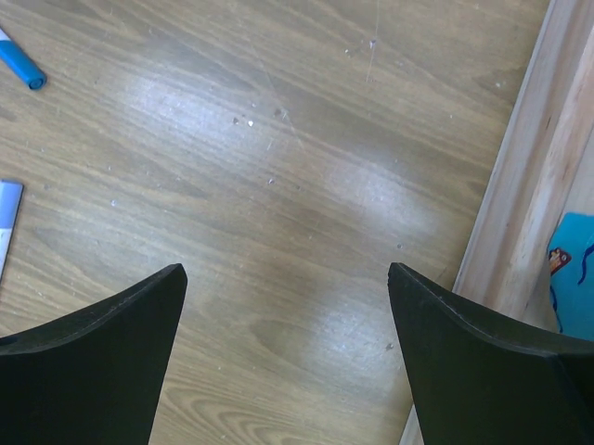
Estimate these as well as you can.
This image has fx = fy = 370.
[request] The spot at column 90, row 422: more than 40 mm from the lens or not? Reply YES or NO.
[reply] YES
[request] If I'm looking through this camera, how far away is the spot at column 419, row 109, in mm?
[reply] Roughly 222 mm
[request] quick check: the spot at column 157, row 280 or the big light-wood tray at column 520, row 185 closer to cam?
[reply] The spot at column 157, row 280
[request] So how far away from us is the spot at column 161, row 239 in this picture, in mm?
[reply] Roughly 237 mm
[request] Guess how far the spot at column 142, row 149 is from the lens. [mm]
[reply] Roughly 231 mm
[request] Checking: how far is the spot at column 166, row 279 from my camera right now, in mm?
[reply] Roughly 130 mm
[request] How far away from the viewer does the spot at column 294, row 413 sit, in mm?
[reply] Roughly 248 mm
